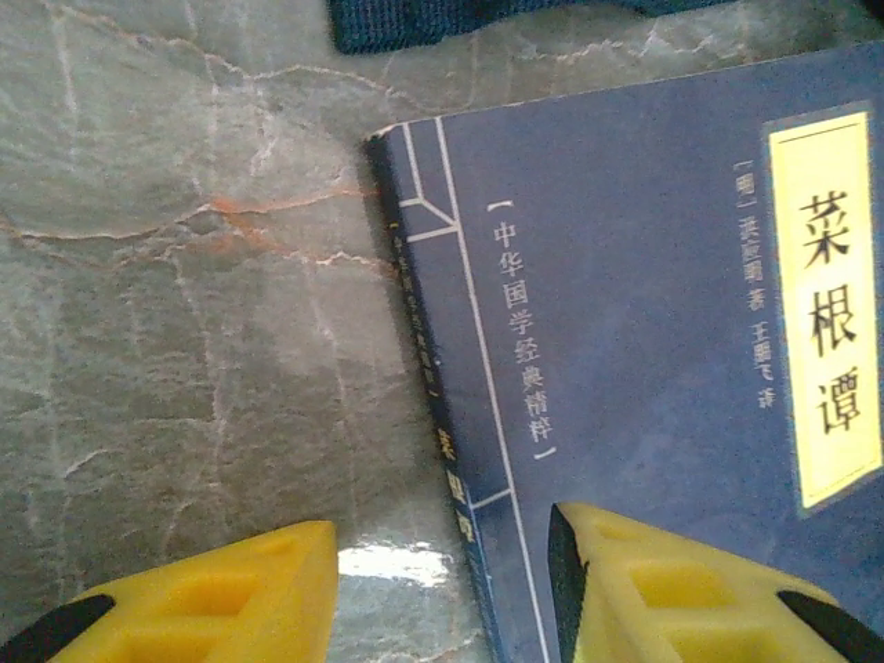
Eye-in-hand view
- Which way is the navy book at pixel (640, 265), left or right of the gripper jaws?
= right
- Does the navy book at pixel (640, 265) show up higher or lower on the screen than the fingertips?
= higher
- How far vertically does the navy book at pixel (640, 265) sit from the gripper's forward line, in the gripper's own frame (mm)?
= up by 38
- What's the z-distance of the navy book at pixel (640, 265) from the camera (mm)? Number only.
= 106
